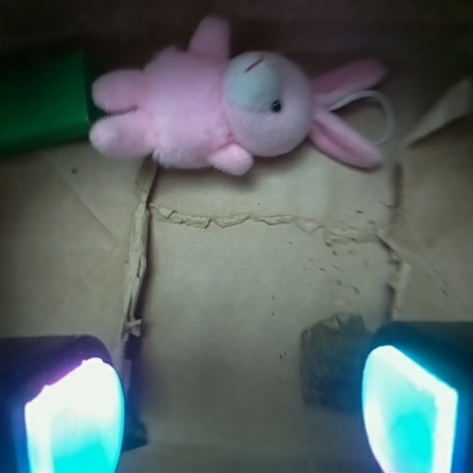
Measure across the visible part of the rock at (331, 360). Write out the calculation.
Actual size ≈ 4.0 cm
Opposite edges: (324, 407), (339, 312)
Apparent size = √((339 − 324)² + (407 − 312)²) = 96 px
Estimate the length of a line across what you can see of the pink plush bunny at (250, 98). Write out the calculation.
Actual size ≈ 9.2 cm
Opposite edges: (96, 82), (338, 107)
Apparent size = √((338 − 96)² + (107 − 82)²) = 243 px
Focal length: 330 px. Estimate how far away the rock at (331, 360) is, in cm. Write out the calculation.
Distance from the camera = focal length × actual size ÷ apparent size = 330 × 4.0 ÷ 96 = 13.8 cm
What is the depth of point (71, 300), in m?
0.149
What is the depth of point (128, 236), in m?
0.148
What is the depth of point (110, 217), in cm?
14.9
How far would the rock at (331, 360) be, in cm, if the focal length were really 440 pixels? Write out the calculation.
Distance from the camera = focal length × actual size ÷ apparent size = 440 × 4.0 ÷ 96 = 18.3 cm
